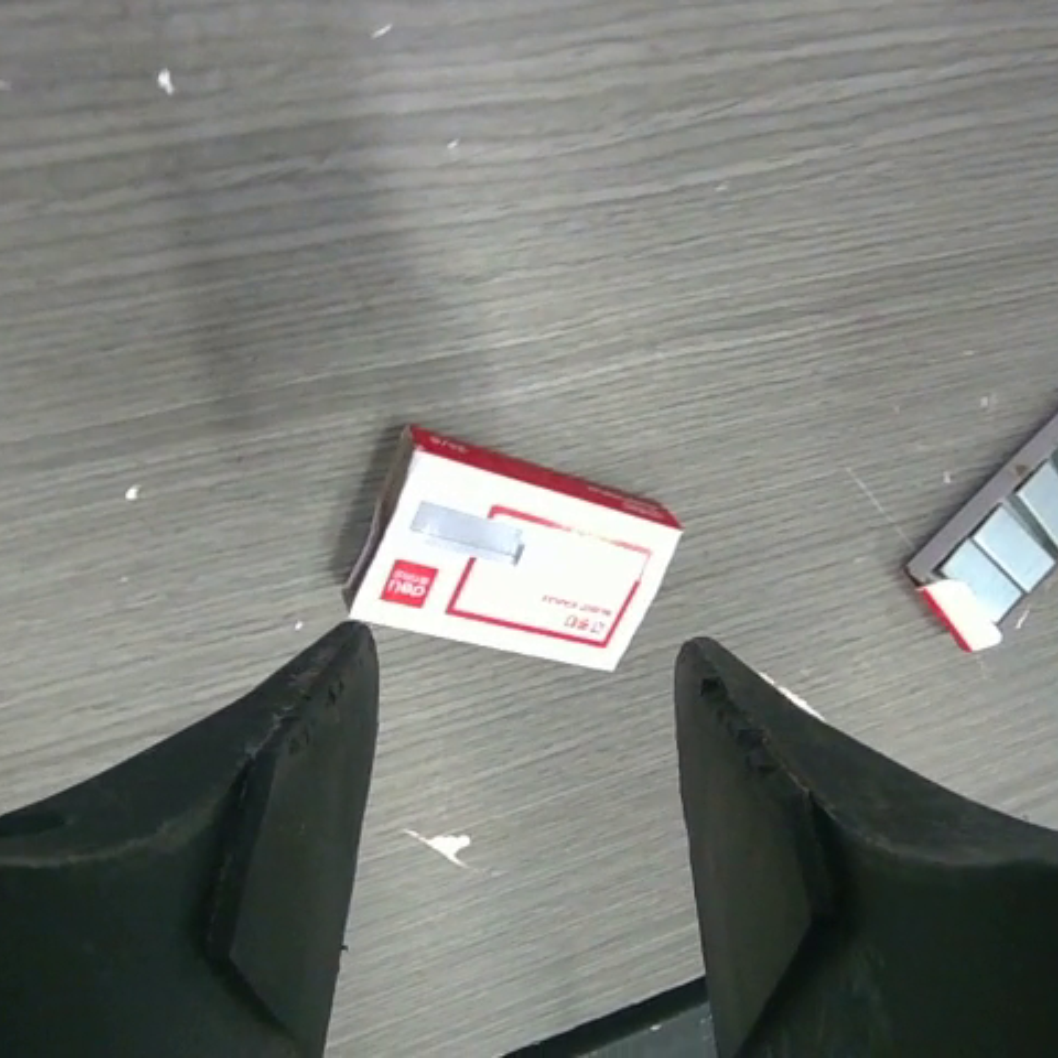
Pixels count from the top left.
Question: From where this photo was taken, how far away is the white-and-red box seen at column 519, row 556? No need to be exact. Tell me briefly.
Answer: Roughly 20 centimetres.

Question: Does the white-and-red box seen at column 519, row 556 fit in 2 centimetres of space side to side? Write 1 for yes and 0 for no.
Answer: 0

